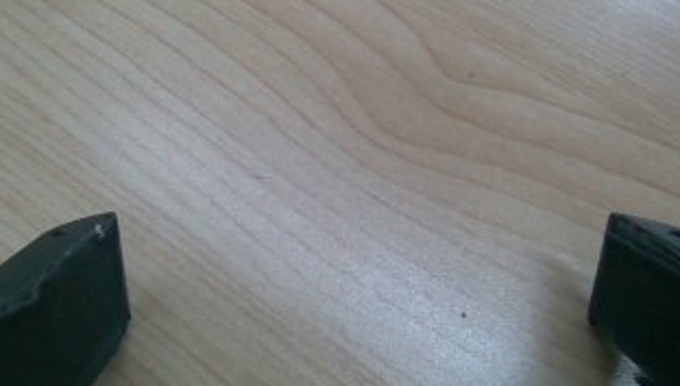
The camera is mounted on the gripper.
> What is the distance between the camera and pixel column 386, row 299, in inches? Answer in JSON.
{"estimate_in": 3.9}
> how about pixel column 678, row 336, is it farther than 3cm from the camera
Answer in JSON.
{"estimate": true}
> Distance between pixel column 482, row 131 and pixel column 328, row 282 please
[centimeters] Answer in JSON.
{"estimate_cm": 5.5}
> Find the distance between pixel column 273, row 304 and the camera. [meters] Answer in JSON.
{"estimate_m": 0.098}
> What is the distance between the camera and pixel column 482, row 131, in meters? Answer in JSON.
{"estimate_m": 0.120}
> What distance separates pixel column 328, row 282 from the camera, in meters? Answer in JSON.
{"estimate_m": 0.100}
